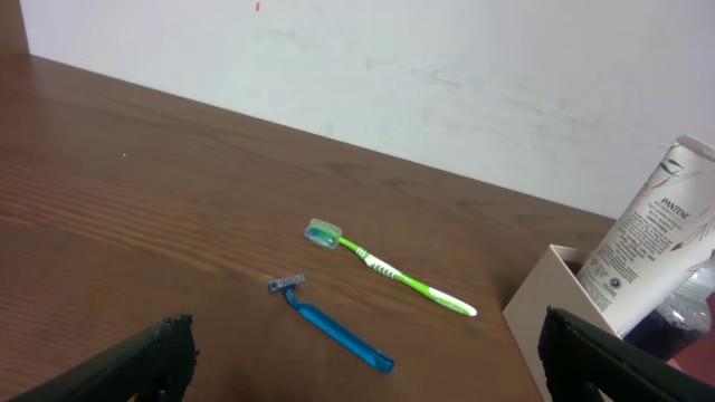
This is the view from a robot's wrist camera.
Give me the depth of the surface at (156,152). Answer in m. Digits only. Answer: 0.438
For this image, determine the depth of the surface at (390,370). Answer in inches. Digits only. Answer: 10.7
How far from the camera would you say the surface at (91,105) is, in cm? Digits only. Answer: 48.8
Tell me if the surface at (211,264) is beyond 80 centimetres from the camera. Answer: No
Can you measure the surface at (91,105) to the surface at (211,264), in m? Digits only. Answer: 0.345
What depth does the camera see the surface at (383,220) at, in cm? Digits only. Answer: 45.0
